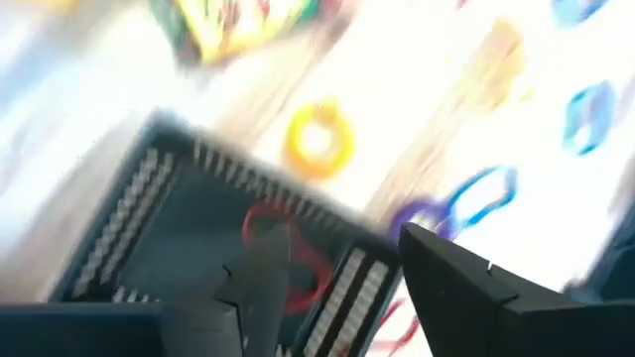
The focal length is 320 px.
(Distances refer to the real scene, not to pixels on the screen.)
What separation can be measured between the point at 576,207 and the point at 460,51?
19.2 cm

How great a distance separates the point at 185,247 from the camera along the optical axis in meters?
0.20

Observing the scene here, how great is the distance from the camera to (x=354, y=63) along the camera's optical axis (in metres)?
0.23

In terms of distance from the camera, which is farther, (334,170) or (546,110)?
(546,110)

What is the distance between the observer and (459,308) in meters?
0.07

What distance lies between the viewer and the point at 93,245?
14.9cm

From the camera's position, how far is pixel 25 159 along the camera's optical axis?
0.577 feet

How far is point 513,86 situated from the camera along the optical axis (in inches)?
10.92

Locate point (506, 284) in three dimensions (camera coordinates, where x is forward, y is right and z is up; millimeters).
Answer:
(65, 38, -21)

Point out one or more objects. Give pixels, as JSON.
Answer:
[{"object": "red rubber band", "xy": [308, 257]}]

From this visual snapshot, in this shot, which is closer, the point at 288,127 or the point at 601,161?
the point at 288,127

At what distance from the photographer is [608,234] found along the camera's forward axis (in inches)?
12.60

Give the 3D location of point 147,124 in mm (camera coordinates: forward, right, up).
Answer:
(193, -104, 35)

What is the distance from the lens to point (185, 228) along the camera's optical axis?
0.656 feet

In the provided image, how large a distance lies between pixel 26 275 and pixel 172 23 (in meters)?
0.17

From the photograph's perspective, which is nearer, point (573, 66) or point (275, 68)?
point (275, 68)

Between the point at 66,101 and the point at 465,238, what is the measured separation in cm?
29.5

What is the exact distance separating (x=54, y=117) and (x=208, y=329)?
0.20 meters
